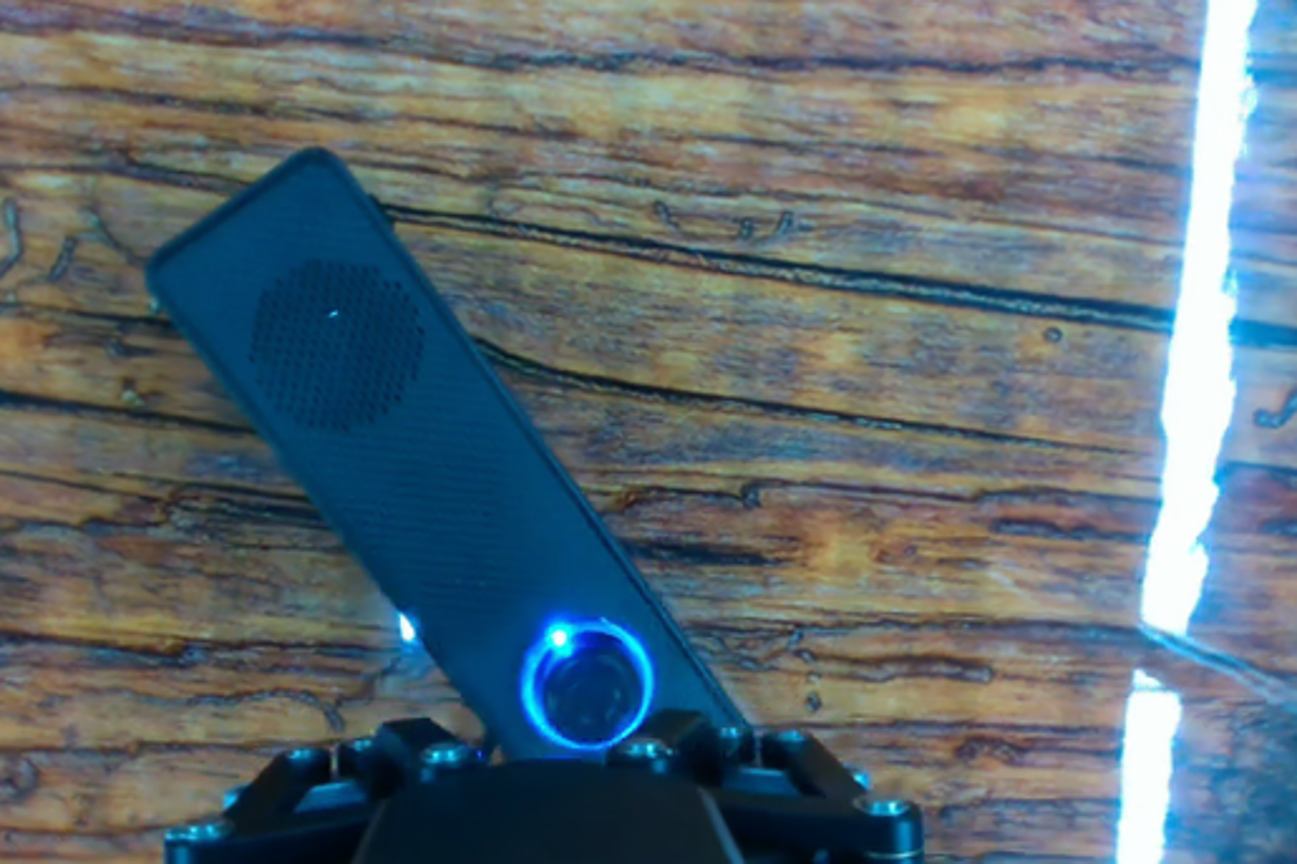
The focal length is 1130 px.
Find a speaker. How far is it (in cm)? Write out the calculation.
Position in the image: (293, 288)
Edges: (357, 557), (531, 427)
Apparent size = √((531 - 357)² + (557 - 427)²) = 217 px
True size ≈ 5.7 cm
Distance from the camera = focal length · true size / apparent size = 1130 · 5.7 / 217 = 29.7 cm
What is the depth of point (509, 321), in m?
0.353
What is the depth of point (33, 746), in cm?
36.3
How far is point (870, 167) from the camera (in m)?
0.353
